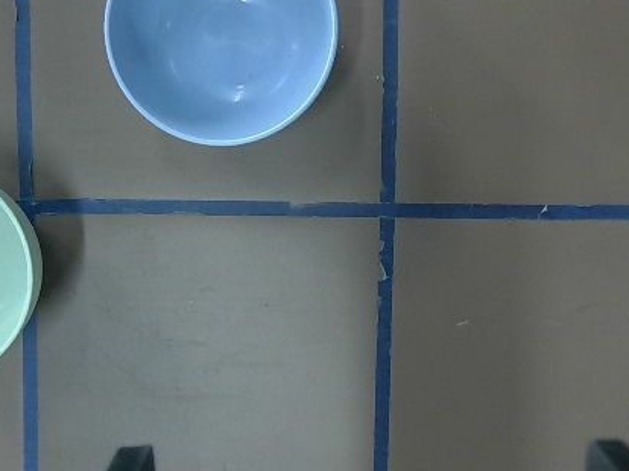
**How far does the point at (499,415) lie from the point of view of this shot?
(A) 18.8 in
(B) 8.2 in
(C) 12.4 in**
(A)

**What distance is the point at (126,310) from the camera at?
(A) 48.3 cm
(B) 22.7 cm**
(A)

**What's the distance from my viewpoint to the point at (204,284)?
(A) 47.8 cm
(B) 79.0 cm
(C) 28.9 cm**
(A)

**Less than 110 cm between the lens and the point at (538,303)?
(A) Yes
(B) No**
(A)

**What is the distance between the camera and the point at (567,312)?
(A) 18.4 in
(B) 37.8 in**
(A)

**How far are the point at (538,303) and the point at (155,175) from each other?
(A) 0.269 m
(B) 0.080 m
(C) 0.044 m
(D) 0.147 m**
(A)

